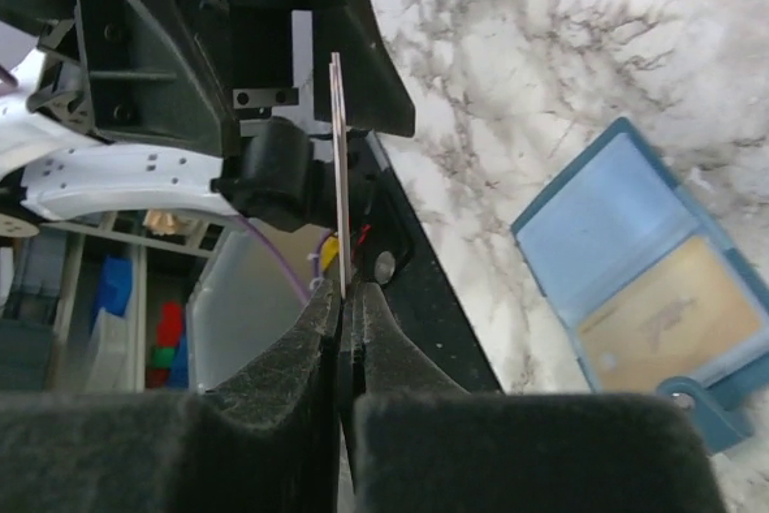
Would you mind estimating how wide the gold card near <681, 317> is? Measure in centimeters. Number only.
5
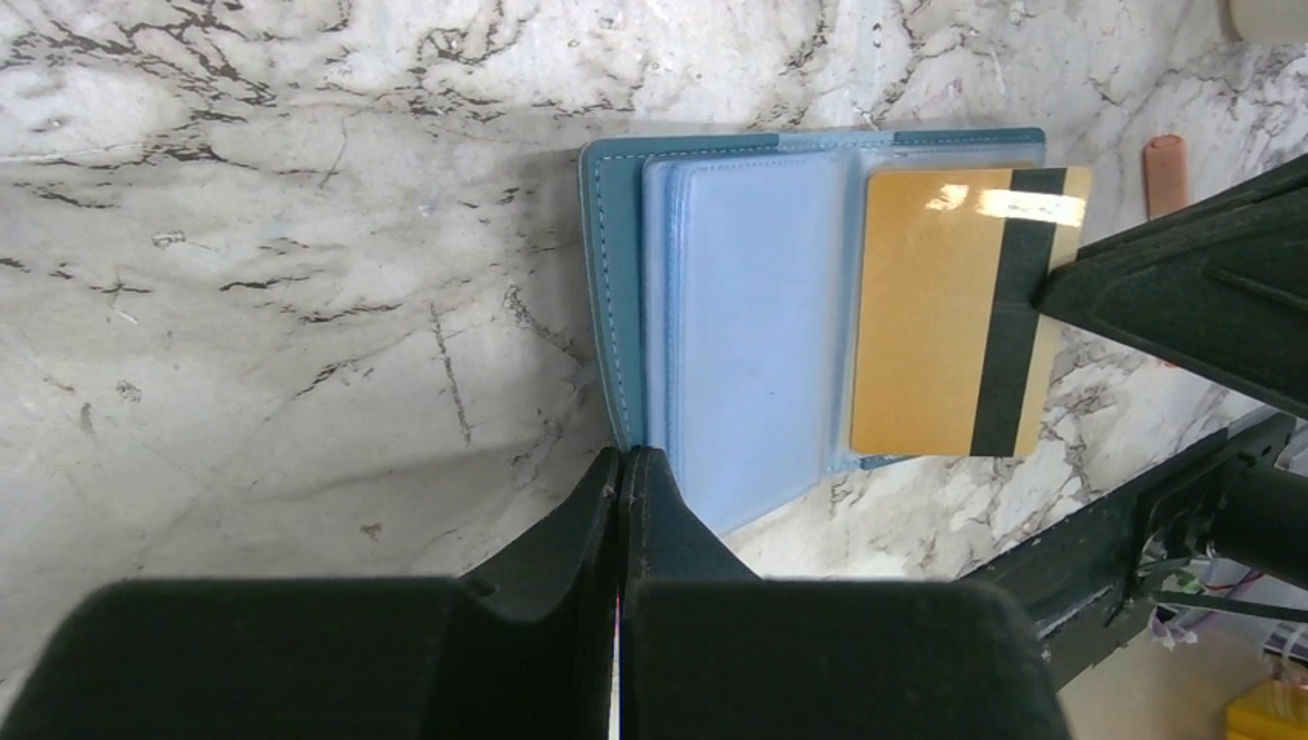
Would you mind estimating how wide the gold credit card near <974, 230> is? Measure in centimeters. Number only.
5
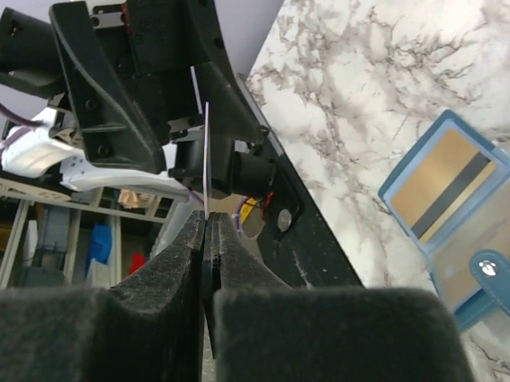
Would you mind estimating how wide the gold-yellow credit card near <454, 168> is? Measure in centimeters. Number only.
5
